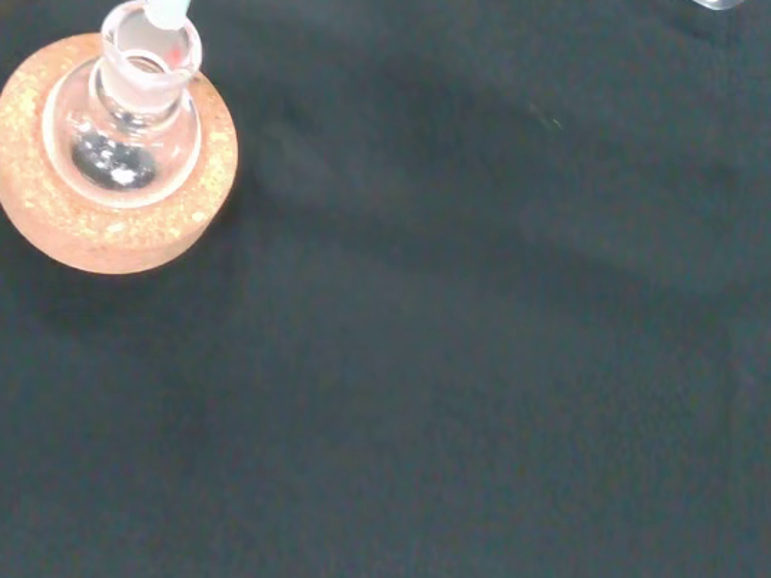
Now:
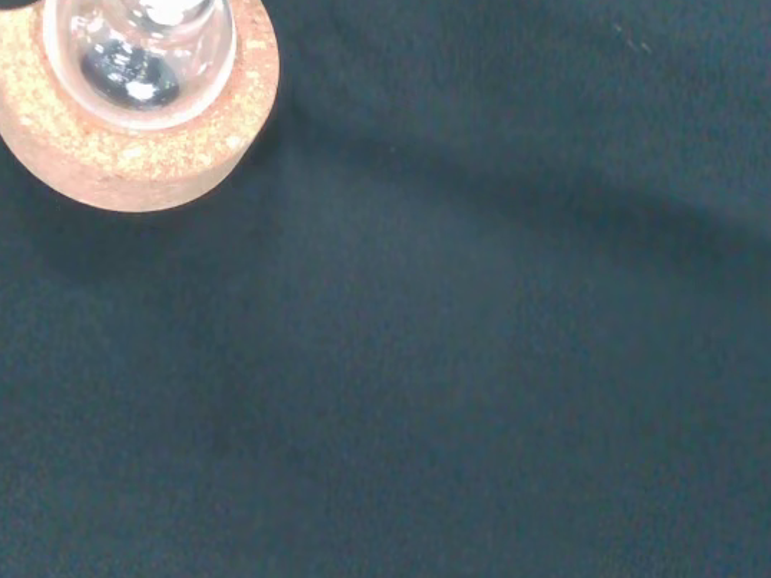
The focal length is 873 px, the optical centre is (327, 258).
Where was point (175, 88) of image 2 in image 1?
[151, 173]
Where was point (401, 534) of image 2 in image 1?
[341, 543]
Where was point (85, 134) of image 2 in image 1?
[76, 213]
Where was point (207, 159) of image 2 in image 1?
[176, 232]
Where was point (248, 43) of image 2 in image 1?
[212, 135]
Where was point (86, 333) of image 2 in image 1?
[76, 376]
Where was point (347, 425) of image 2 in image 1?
[296, 451]
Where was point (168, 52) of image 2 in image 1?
[145, 145]
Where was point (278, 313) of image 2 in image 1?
[238, 357]
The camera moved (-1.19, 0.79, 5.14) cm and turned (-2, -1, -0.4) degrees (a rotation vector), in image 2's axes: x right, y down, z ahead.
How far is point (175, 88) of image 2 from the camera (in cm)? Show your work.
Match in image 1: (151, 173)
Lens distortion: small
With the camera's turn undone = (151, 173) rotated by (2, 1, 0.4) degrees = (167, 141)
Shift in y = 141 - 88 = 53 px
Pixels from centre = 141 - 258 = -117 px
Depth = (focal length · move down - pixels from centre · move ahead) / shift = (873 · 0.79 - (-117) · 5.14) / 53 = (689.67 - (-601.38)) / 53 = 1291.05 / 53 = 24.4 cm
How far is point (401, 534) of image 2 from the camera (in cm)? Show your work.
Match in image 1: (341, 543)
Lens distortion: small
With the camera's turn undone = (341, 543) rotated by (2, 1, 0.4) degrees = (354, 510)
Shift in x = 354 - 401 = -47 px
Pixels from centre = 354 - 327 = 27 px
Depth = (focal length · move right - pixels from centre · move ahead) / shift = (873 · (-1.19) - 27 · 5.14) / (-47) = (-1038.87 - 138.78) / (-47) = -1177.65 / (-47) = 25.1 cm
